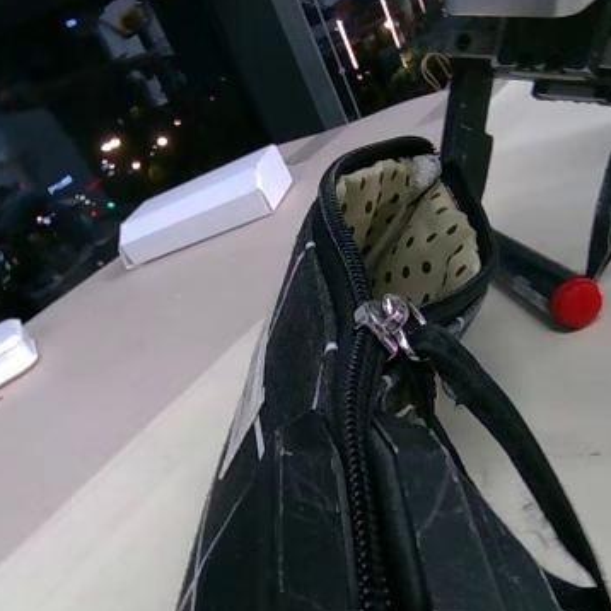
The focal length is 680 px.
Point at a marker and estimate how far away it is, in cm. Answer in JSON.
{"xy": [557, 294], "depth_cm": 23.2}
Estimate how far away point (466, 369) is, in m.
0.112
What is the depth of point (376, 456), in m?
0.079
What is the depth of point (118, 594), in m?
0.230
